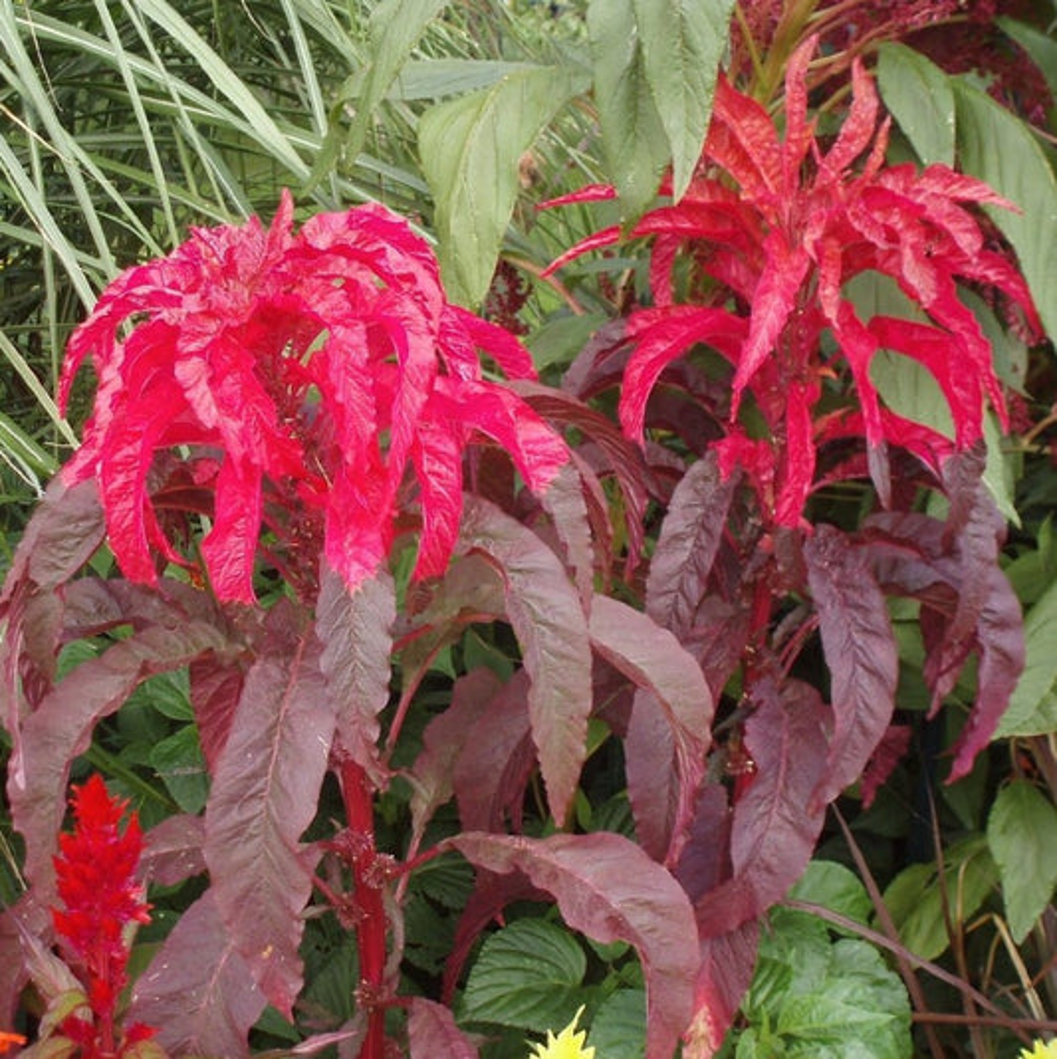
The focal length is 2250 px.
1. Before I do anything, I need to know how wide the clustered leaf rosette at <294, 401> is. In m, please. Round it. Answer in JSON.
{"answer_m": 0.24}
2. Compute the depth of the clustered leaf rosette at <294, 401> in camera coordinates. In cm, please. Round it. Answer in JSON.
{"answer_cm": 119}
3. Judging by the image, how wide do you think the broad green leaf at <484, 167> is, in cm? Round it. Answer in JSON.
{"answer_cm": 7}
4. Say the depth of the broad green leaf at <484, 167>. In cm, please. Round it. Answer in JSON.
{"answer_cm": 139}
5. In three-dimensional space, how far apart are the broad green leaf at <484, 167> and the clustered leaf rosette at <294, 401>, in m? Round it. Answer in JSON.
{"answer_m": 0.27}
